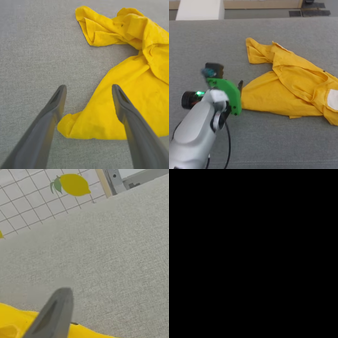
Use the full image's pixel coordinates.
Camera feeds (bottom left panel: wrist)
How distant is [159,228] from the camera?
32.5 cm

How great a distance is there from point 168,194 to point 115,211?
76 millimetres

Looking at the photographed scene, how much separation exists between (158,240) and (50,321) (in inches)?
9.45

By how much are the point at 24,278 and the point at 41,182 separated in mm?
612

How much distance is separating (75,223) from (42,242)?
0.181 feet

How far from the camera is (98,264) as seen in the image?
1.041 ft

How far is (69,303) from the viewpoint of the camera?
101mm

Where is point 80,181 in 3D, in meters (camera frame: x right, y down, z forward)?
(-0.006, -0.229, 0.915)

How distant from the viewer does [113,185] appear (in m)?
1.060

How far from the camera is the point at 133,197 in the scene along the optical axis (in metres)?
0.412

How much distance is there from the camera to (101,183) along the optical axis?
922 mm

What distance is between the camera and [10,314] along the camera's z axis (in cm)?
27.4

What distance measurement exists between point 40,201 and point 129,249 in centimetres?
68.0

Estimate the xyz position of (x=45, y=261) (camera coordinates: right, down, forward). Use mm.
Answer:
(-48, 11, 366)

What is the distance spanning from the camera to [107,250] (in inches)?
13.02

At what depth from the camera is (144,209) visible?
372mm

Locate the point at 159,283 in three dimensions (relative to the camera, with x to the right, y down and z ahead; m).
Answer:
(0.073, 0.029, 0.262)
